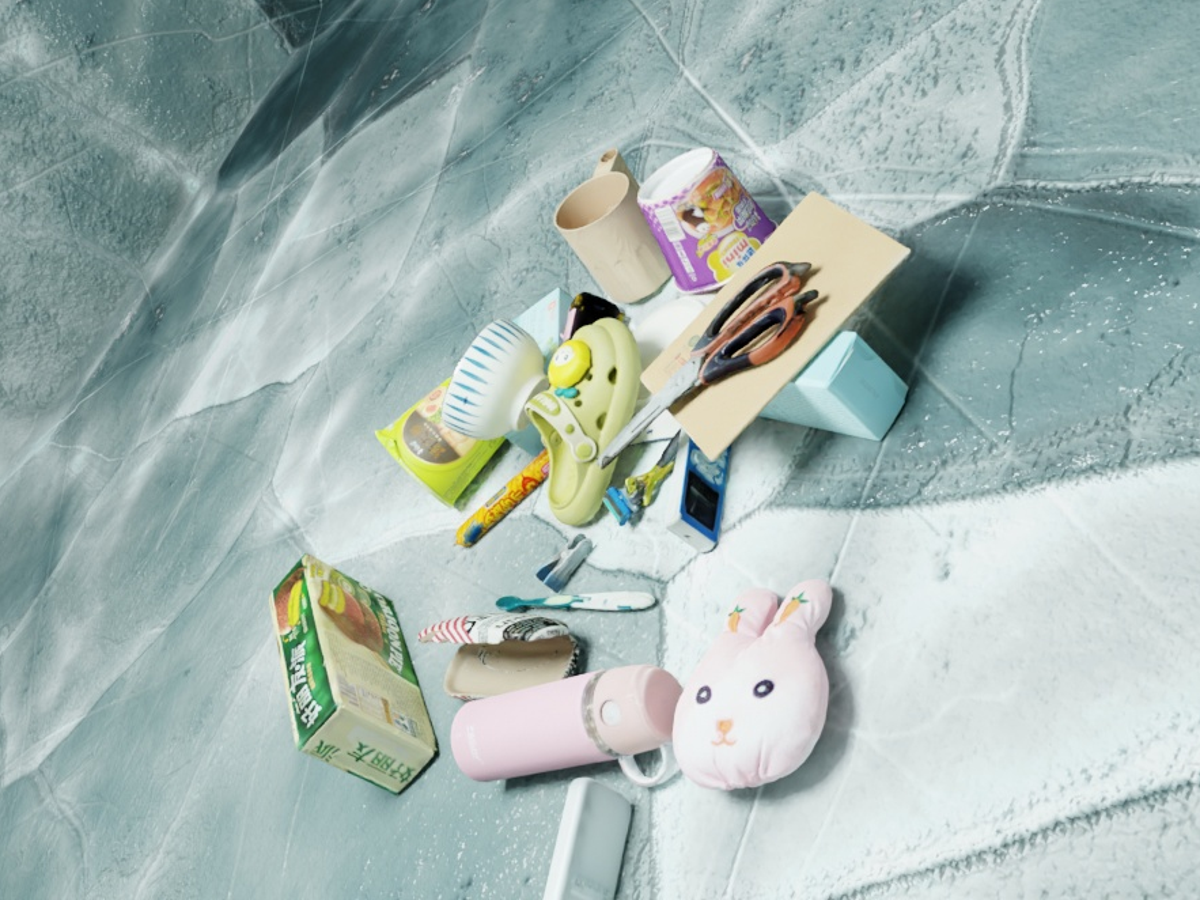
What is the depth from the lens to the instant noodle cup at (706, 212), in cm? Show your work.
Edge pixels: (655, 170), (736, 272)
Real size parallel to the image plane ~ 11.9 cm
Apparent size = sqrt((736 - 655)**2 + (272 - 170)**2) = 130 px
Focal length ~ 1250 px
Distance from the camera = focal length * real size / apparent size = 1250 * 11.9 / 130 = 114.4 cm
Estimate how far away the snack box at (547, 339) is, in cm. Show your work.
Edge pixels: (560, 288), (529, 456)
Real size parallel to the image plane ~ 17.2 cm
Apparent size = sqrt((560 - 529)**2 + (456 - 288)**2) = 171 px
Distance from the camera = focal length * real size / apparent size = 1250 * 17.2 / 171 = 125.7 cm
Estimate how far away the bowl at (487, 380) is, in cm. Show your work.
Edge pixels: (521, 328), (463, 435)
Real size parallel to the image plane ~ 11.3 cm
Apparent size = sqrt((521 - 463)**2 + (435 - 328)**2) = 122 px
Distance from the camera = focal length * real size / apparent size = 1250 * 11.3 / 122 = 115.8 cm
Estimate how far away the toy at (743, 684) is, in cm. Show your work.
Edge pixels: (753, 589), (752, 788)
Real size parallel to the image plane ~ 13.5 cm
Apparent size = sqrt((753 - 752)**2 + (788 - 589)**2) = 199 px
Distance from the camera = focal length * real size / apparent size = 1250 * 13.5 / 199 = 84.8 cm
